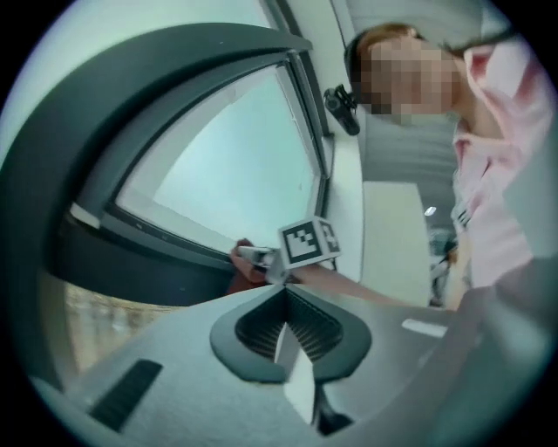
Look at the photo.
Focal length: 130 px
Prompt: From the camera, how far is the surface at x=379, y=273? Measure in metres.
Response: The depth is 0.628 metres.

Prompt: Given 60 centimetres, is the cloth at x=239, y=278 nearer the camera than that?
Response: Yes

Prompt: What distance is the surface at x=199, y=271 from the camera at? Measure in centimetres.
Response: About 19.3 centimetres.

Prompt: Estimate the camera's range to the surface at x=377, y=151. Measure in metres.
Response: The depth is 1.429 metres.

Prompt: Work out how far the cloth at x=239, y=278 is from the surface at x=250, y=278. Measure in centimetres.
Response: About 3.5 centimetres apart.

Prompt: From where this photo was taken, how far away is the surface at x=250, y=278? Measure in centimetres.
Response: It's roughly 21.8 centimetres from the lens.

